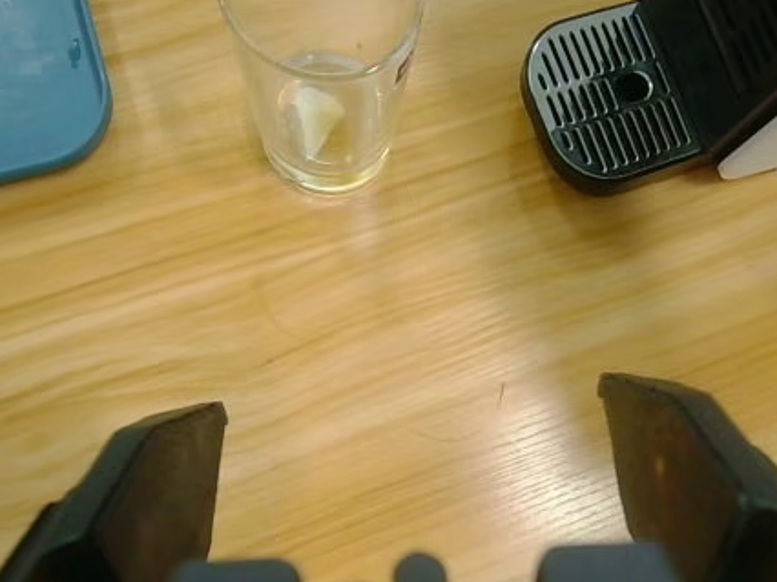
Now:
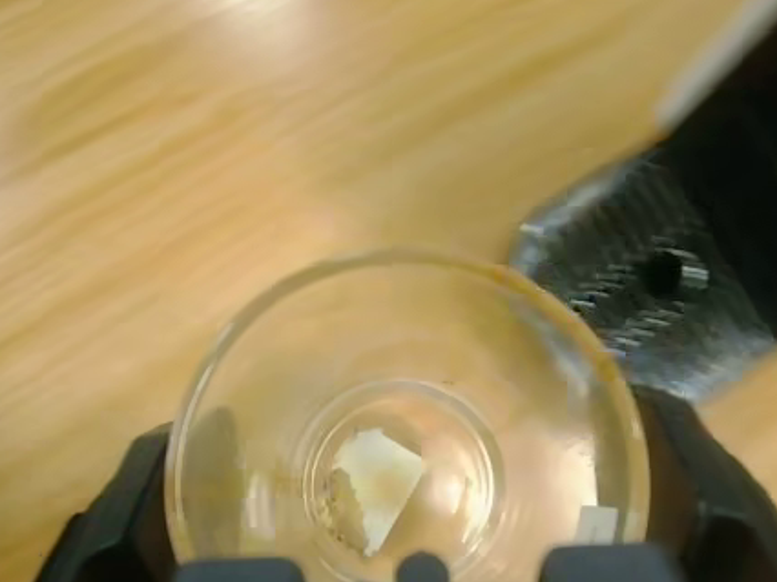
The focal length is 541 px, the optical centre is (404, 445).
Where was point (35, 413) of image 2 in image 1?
[195, 85]
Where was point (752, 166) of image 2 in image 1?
[696, 13]
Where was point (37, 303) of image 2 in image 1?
[211, 17]
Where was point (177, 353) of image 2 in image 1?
hidden
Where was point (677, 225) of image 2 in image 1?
[647, 57]
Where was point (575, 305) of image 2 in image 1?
[567, 89]
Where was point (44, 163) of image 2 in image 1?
out of view
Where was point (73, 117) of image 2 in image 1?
out of view
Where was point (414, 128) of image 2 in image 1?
out of view
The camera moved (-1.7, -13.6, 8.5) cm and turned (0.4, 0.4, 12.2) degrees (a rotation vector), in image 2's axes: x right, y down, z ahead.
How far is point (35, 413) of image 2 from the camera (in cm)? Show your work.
Match in image 1: (195, 85)
Lens distortion: small
Without the rotation = (195, 85) rotated by (-0.4, -0.4, -12.2) degrees = (121, 142)
Parallax in y = 142 - 413 = -271 px
Pixels from centre = 142 - 445 = -303 px
Depth = (focal length · move down - pixels from centre · move ahead) / parallax = (541 · (-13.6) - (-303) · 8.5) / (-271) = (-7357.6 - (-2575.5)) / (-271) = -4782.1 / (-271) = 17.6 cm
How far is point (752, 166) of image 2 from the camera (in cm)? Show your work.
Match in image 1: (696, 13)
Lens distortion: small
Without the rotation = (696, 13) rotated by (-0.4, -0.4, -12.2) degrees = (593, -30)
Parallax in y = -30 - 166 = -196 px
Pixels from centre = -30 - 445 = -475 px
Depth = (focal length · move down - pixels from centre · move ahead) / parallax = (541 · (-13.6) - (-475) · 8.5) / (-196) = (-7357.6 - (-4037.5)) / (-196) = -3320.1 / (-196) = 16.9 cm
